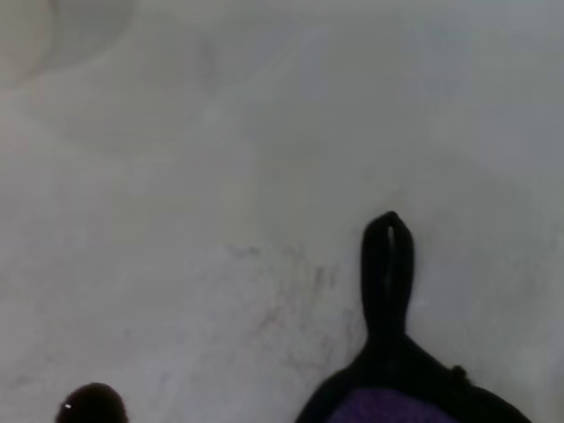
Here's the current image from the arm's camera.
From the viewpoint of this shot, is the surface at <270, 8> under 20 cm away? no
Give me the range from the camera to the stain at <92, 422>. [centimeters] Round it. 25 cm
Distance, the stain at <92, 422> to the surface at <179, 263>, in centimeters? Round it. 7 cm
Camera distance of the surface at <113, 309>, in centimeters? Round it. 27 cm
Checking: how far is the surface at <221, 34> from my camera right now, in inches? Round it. 13 in
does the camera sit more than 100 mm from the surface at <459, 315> yes
